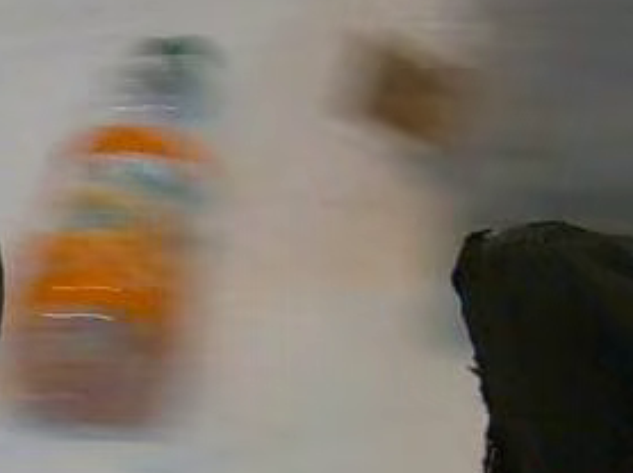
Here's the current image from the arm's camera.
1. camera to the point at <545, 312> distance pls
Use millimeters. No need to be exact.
Approximately 90 millimetres.
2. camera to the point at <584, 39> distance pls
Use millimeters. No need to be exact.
Approximately 273 millimetres.
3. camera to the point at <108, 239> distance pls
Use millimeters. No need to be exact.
Approximately 283 millimetres.
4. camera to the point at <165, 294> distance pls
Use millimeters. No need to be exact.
Approximately 283 millimetres.
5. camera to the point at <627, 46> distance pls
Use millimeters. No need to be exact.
Approximately 267 millimetres.
